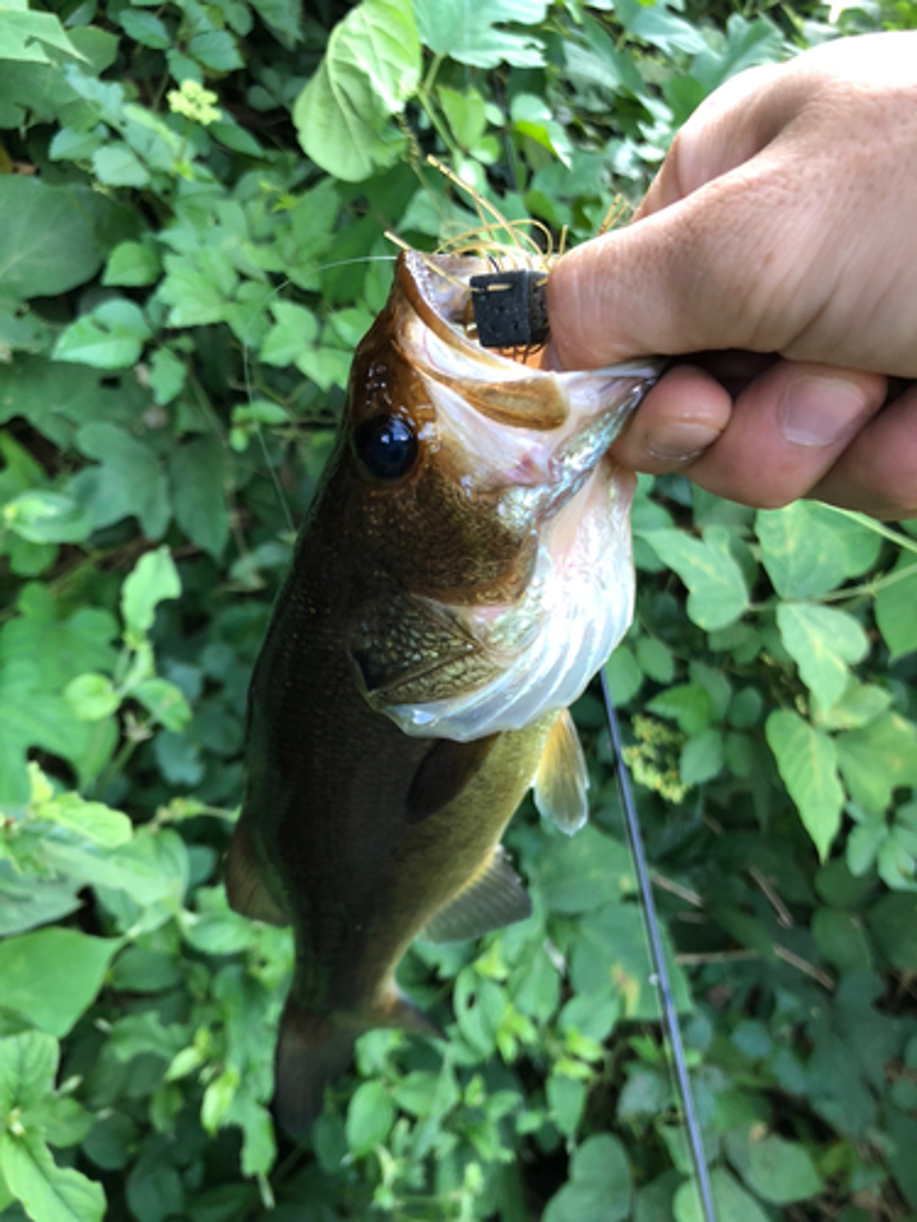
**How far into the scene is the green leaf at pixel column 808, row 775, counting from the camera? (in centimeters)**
Depth: 26.9 centimeters.

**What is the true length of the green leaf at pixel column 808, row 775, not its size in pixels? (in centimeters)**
4.5 centimeters or so.

